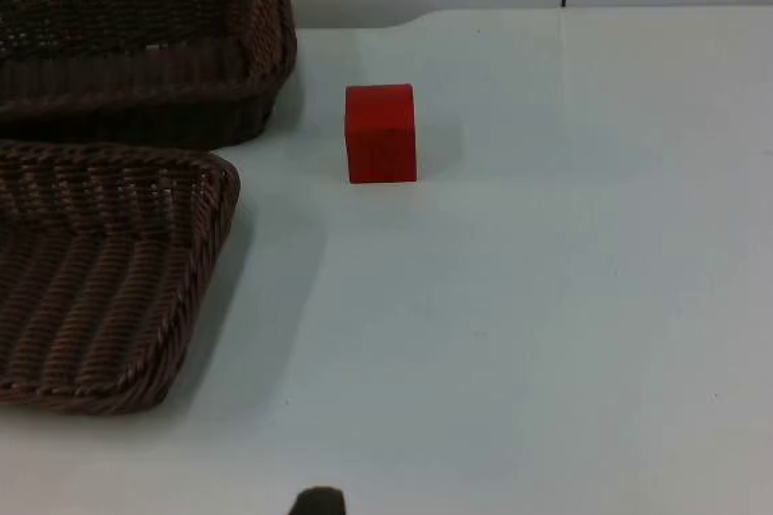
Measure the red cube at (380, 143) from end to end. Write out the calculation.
Physical span ≈ 6.6 cm
Edges: (379, 87), (382, 182)
Span in pixels = √((382 - 379)² + (182 - 87)²) = 95 px
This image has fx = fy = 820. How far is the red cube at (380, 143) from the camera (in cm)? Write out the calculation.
Distance from the camera = focal length · physical span / span in pixels = 820 · 6.6 / 95 = 57.0 cm
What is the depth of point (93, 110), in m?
0.558
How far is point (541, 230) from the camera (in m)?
0.552
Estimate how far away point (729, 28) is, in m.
0.690
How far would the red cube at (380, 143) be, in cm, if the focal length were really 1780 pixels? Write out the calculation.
Distance from the camera = focal length · physical span / span in pixels = 1780 · 6.6 / 95 = 123.7 cm
